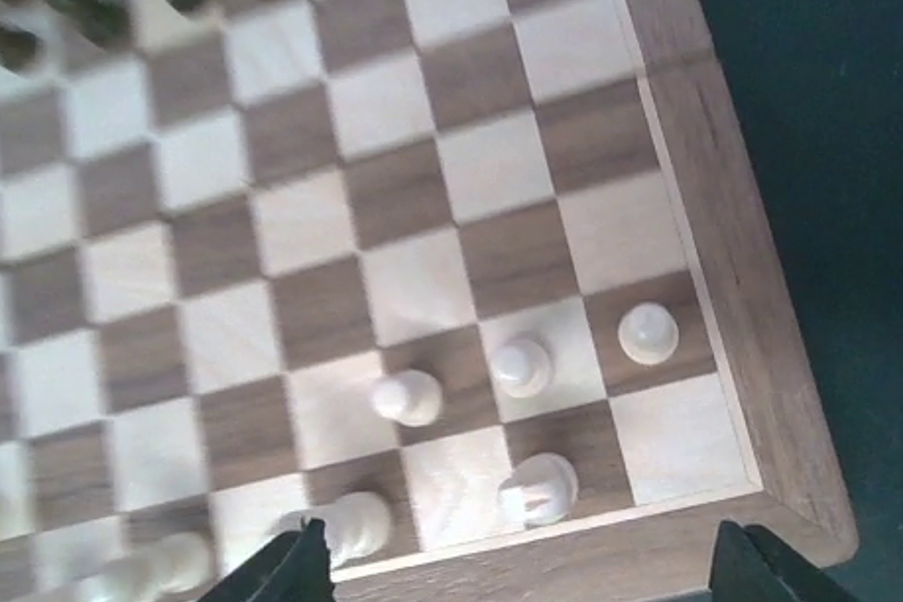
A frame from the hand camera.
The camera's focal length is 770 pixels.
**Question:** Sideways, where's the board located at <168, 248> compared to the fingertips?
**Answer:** 4.4 inches to the left

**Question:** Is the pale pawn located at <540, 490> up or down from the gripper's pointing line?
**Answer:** down

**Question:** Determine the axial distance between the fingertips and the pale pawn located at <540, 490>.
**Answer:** 3.3 inches

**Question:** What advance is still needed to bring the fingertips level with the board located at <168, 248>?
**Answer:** 6.0 inches

